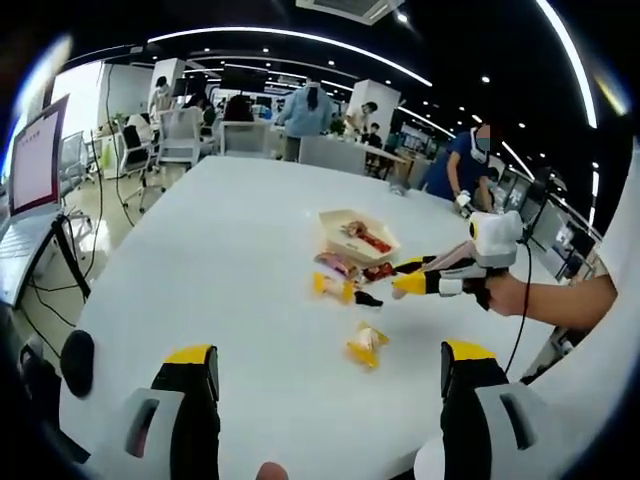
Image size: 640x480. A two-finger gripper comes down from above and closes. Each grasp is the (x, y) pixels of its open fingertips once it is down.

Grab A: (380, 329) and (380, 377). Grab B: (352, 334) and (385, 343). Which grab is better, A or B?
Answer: B

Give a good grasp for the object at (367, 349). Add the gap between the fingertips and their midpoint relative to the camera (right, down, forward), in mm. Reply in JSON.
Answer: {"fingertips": [[362, 371], [369, 326]], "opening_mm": 82, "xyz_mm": [59, 144, 277]}

